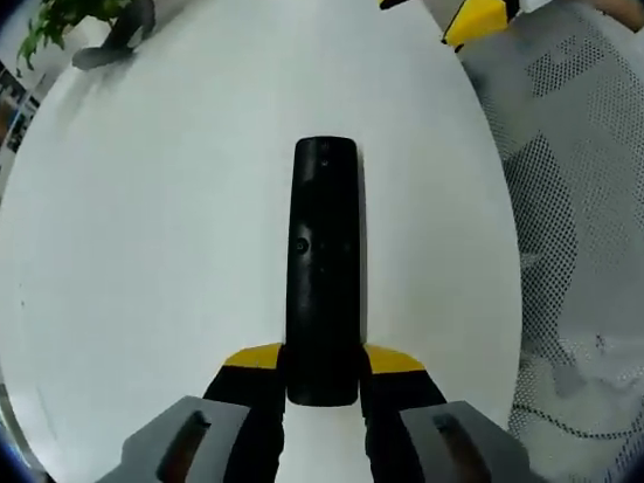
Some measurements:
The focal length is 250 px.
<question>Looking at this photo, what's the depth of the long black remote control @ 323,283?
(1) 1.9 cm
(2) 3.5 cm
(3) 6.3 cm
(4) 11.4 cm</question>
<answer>(4)</answer>
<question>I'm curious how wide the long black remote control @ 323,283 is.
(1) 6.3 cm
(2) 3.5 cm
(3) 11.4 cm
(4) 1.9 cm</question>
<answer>(2)</answer>
